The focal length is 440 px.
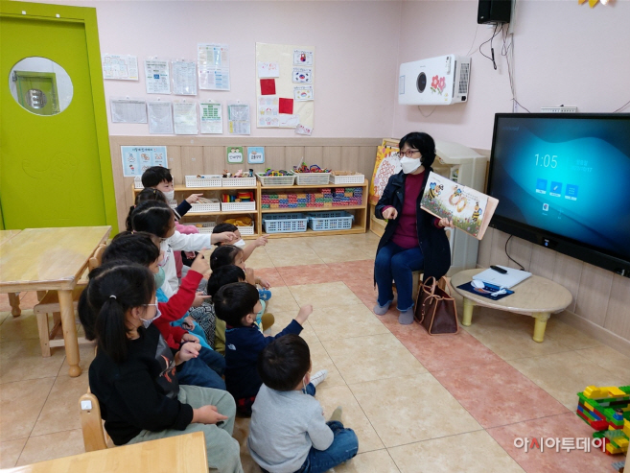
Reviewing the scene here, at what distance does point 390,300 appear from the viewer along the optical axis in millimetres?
3152

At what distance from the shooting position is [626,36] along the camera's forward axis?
2.49 meters

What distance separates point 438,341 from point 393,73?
11.6 ft

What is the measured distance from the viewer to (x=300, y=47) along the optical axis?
4813mm

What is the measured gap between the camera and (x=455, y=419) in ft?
6.71

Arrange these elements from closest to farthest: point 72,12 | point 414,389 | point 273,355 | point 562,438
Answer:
point 273,355 → point 562,438 → point 414,389 → point 72,12

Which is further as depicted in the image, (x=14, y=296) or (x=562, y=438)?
(x=14, y=296)

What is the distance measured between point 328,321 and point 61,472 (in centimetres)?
208

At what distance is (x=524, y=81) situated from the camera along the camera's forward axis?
3246mm

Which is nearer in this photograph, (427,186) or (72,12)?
(427,186)

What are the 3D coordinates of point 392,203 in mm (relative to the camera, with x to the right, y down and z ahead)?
(553, -232, 3148)

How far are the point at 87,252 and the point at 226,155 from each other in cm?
253

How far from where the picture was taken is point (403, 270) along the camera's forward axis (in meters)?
2.97

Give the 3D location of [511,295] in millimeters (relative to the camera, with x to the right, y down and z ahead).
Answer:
(1243, 376, 2794)

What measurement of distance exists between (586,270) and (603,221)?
16.1 inches

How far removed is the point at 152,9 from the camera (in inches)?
171

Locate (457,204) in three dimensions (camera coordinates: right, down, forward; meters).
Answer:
(0.89, -0.20, 2.75)

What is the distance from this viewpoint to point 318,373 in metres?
2.29

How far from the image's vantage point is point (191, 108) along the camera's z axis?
4.63m

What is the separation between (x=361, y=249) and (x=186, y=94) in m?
2.43

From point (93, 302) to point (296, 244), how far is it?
3506mm

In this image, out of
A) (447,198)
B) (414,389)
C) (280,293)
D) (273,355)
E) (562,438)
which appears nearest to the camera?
(273,355)

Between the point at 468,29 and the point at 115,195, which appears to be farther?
the point at 115,195
